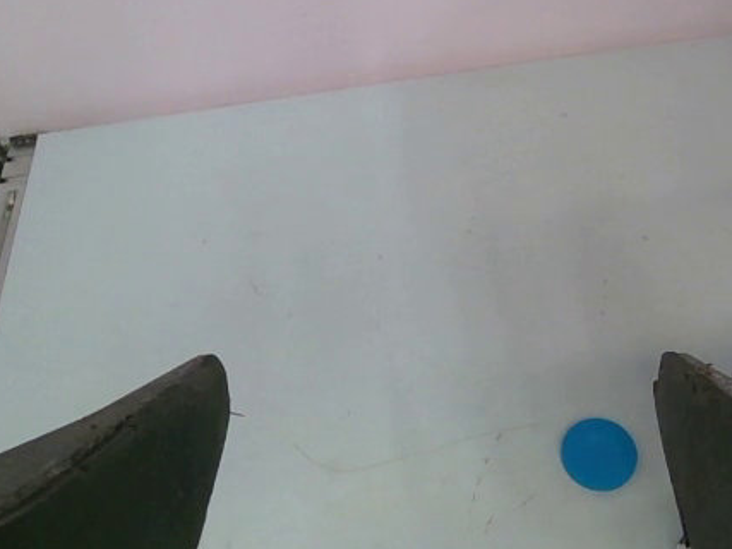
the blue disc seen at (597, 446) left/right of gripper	right
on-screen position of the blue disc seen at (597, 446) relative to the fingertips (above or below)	below
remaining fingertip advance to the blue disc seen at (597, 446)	14.7cm
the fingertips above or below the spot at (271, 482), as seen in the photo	above
